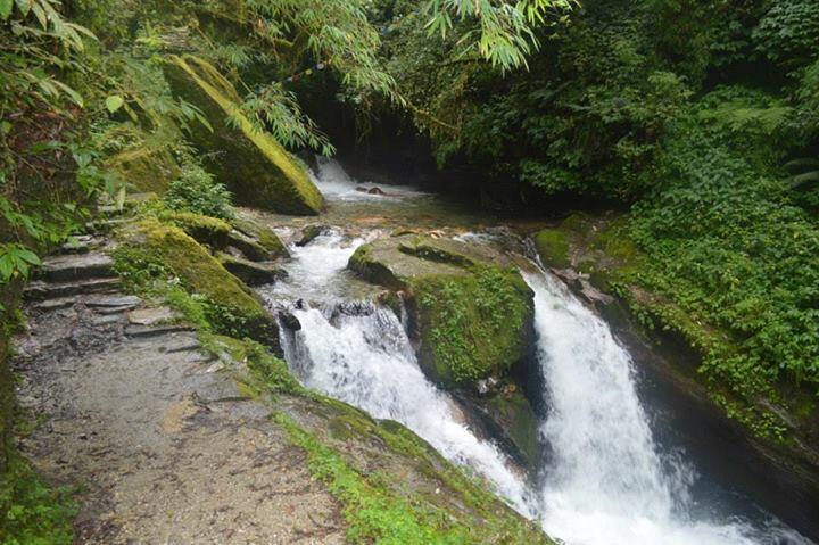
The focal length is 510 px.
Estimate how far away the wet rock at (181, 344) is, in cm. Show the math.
Opposite edges: (163, 346), (198, 341)
Real size ≈ 31.7 cm
Apparent size = √((198 - 163)² + (346 - 341)²) = 35 px
Distance = focal length · real size / apparent size = 510 · 31.7 / 35 = 461.9 cm
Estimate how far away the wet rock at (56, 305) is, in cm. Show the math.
Opposite edges: (35, 307), (77, 300)
Real size ≈ 39.8 cm
Apparent size = √((77 - 35)² + (307 - 300)²) = 43 px
Distance = focal length · real size / apparent size = 510 · 39.8 / 43 = 472.0 cm
